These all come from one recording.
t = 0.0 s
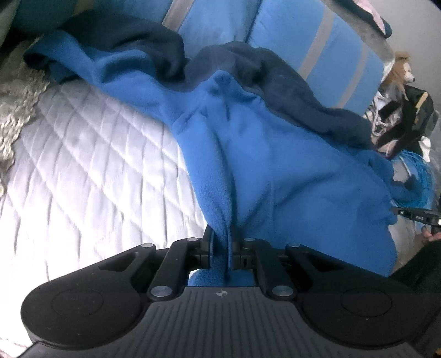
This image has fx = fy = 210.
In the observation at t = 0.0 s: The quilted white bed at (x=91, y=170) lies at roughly 19 cm from the camera.
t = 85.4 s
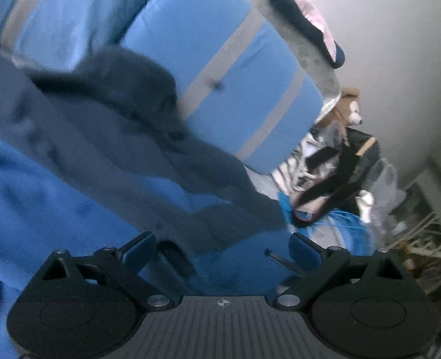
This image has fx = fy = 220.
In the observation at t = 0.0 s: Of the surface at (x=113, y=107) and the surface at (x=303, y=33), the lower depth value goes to the surface at (x=113, y=107).
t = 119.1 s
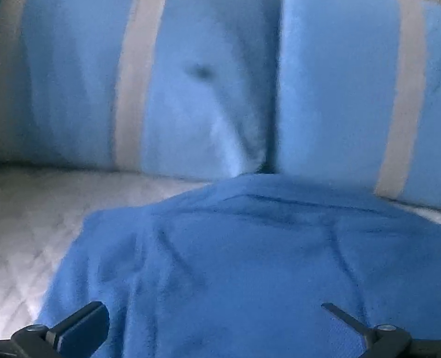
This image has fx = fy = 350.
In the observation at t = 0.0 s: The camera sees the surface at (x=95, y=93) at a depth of 24 cm.
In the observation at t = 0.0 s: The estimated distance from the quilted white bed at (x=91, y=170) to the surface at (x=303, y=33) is 59 cm.
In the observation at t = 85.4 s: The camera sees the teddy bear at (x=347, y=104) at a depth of 89 cm.
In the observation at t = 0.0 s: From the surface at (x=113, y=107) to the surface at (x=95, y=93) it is 5 cm.
